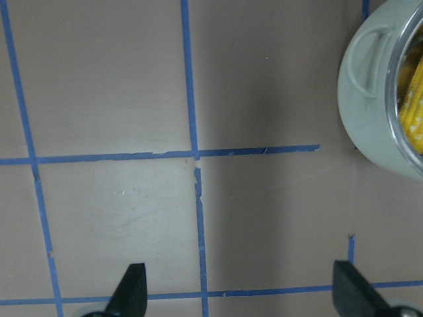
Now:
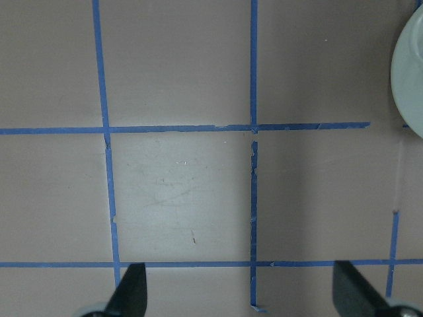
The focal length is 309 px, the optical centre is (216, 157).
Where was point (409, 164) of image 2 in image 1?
[363, 187]
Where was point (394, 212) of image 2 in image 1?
[350, 237]
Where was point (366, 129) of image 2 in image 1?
[316, 152]
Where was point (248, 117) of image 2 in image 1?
[188, 143]
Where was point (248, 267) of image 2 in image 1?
[199, 298]
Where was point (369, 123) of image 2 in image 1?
[318, 145]
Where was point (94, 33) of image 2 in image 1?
[9, 55]
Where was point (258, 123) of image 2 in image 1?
[199, 148]
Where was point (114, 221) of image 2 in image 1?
[51, 256]
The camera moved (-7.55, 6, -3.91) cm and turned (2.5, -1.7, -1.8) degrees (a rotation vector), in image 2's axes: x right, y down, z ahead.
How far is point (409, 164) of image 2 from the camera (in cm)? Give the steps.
Same point in image 1: (363, 187)
Lens distortion: small
Without the rotation = (363, 187) rotated by (-2.5, 1.7, 1.8) degrees = (374, 206)
Shift in y = 206 - 164 = 42 px
Pixels from centre = 206 - 157 = 49 px
Depth = (focal length * move down - pixels from centre * move ahead) / shift = (309 * 6 - 49 * (-3.91)) / 42 = (1854 - (-191.59)) / 42 = 2045.59 / 42 = 48.7 cm
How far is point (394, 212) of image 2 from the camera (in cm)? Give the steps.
Same point in image 1: (350, 237)
Lens distortion: small
Without the rotation = (350, 237) rotated by (-2.5, 1.7, 1.8) degrees = (360, 257)
Shift in y = 257 - 212 = 45 px
Pixels from centre = 257 - 157 = 100 px
Depth = (focal length * move down - pixels from centre * move ahead) / shift = (309 * 6 - 100 * (-3.91)) / 45 = (1854 - (-391)) / 45 = 2245 / 45 = 49.9 cm
